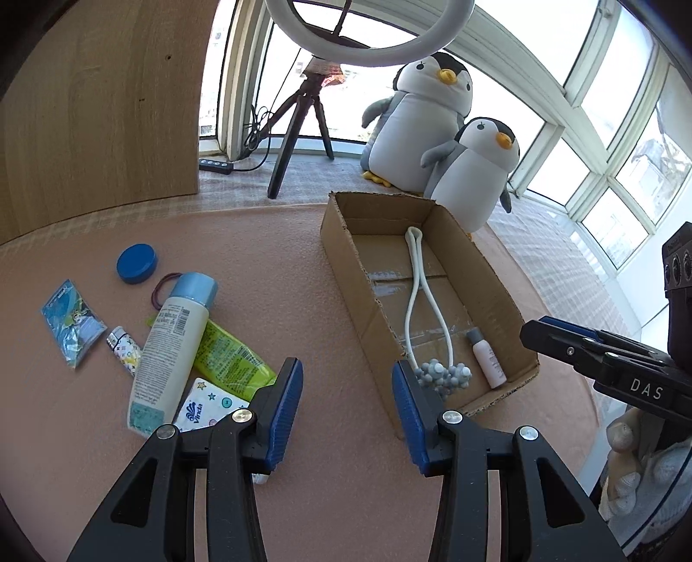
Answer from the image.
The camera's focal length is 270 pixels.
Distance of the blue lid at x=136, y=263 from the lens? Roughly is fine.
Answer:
Somewhere near 0.21 meters.
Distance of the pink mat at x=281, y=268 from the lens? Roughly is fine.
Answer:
Somewhere near 0.28 meters.
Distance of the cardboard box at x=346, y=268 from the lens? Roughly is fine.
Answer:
Somewhere near 0.25 meters.
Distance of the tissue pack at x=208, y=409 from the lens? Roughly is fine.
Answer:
Somewhere near 0.15 meters.
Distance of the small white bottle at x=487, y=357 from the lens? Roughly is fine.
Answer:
Somewhere near 0.25 meters.
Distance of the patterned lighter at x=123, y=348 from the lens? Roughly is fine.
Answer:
Somewhere near 0.17 meters.
